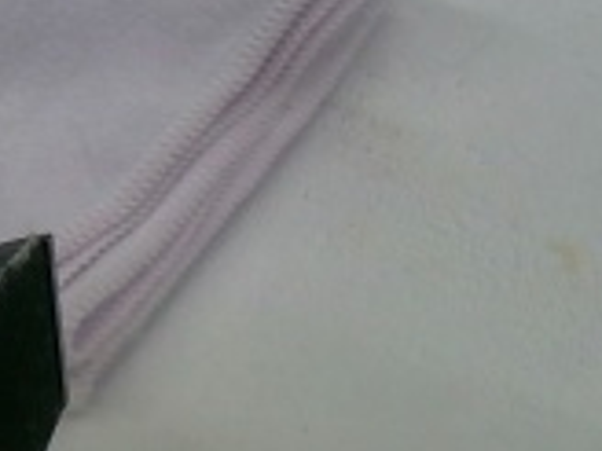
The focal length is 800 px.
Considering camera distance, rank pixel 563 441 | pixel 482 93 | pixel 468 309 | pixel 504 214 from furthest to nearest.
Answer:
pixel 482 93 → pixel 504 214 → pixel 468 309 → pixel 563 441

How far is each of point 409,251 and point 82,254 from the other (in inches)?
3.05

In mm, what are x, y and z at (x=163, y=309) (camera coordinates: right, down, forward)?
(-32, 20, 187)

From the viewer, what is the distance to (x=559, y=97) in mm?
234

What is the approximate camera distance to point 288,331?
0.181 metres

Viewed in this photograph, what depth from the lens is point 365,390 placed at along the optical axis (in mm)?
169

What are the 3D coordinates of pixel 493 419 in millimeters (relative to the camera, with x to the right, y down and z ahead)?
(39, 40, 163)

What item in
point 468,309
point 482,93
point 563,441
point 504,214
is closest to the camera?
point 563,441

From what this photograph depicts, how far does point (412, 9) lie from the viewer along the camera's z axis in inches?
10.66

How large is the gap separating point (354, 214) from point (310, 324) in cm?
3.6

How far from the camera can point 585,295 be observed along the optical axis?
0.604 ft

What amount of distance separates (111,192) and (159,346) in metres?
0.037

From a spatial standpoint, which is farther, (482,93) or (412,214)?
(482,93)

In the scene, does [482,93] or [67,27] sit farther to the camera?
[482,93]

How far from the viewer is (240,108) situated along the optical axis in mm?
201

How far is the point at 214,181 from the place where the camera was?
0.644ft

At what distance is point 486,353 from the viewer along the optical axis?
174 mm

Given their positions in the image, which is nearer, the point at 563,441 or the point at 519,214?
the point at 563,441

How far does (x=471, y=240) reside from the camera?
19.8cm

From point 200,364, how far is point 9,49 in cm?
9.3

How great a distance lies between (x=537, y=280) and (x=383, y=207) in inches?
1.68

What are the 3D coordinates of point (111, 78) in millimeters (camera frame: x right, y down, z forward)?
(-47, -37, 199)
